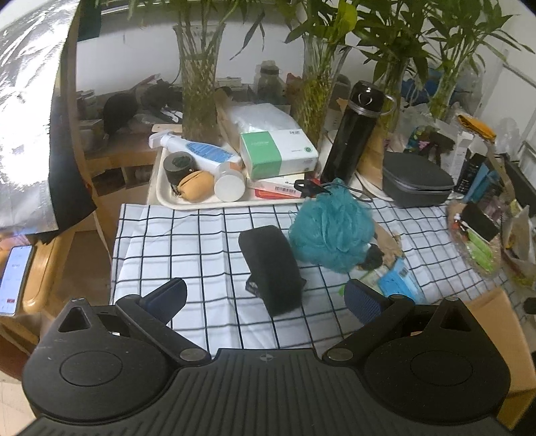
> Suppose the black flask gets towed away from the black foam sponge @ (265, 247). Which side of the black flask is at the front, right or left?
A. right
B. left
A. right
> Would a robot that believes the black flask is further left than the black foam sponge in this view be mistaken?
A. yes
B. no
A. yes
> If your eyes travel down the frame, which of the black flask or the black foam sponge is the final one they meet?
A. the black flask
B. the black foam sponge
B. the black foam sponge
